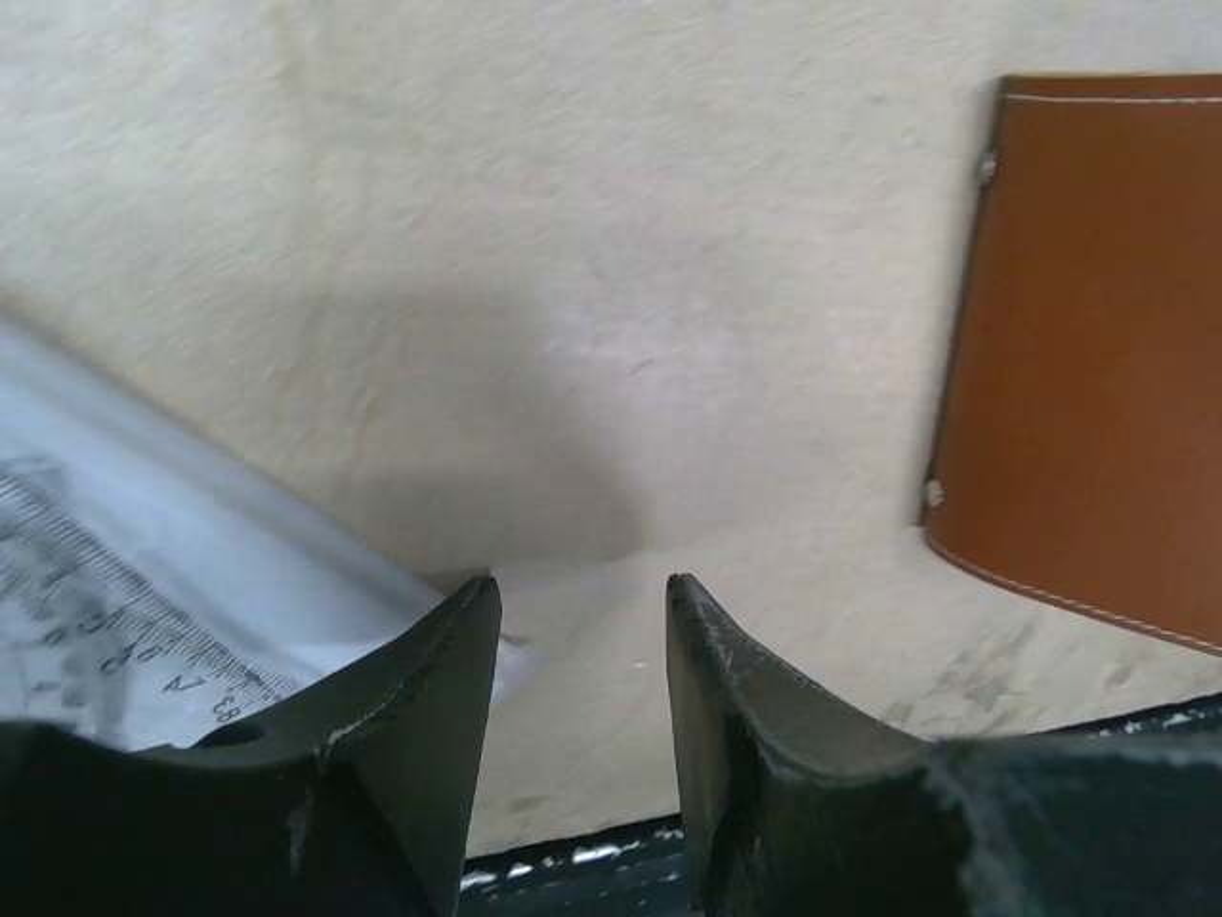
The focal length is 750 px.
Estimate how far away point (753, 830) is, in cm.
6.0
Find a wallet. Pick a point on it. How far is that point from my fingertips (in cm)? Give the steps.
Where the fingertips would meet: at (579, 590), depth ~ 14.8 cm
Wallet: at (1075, 478), depth ~ 14.5 cm
Forward = object depth - fingertip depth = 14.5 - 14.8 = -0.3 cm
Right of the fingertips ~ 9.8 cm
Down from the fingertips ~ -2.2 cm
Straight-line distance = sqrt(forward**2 + right**2 + down**2) = sqrt((-0.3)**2 + 9.8**2 + (-2.2)**2) = 10.0 cm
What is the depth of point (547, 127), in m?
0.11
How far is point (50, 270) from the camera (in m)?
0.10
